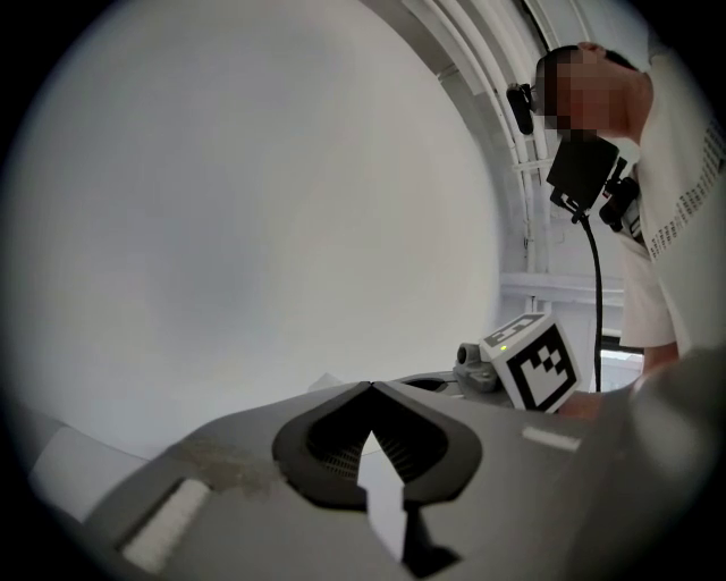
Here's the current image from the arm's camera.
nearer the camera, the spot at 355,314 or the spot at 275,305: spot at 275,305
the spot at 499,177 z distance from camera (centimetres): 136.7
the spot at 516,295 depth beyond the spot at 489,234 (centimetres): 37.1
